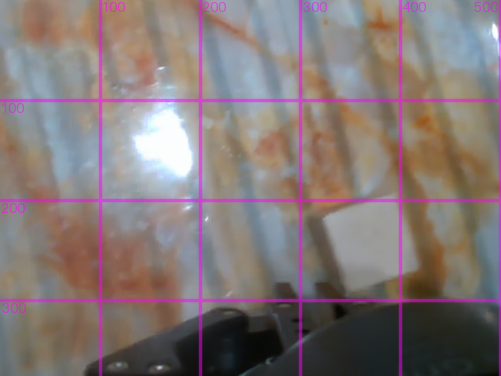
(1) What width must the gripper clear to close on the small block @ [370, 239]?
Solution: The small block @ [370, 239]: about 58 mm.
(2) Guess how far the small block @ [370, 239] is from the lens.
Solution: 385 mm.
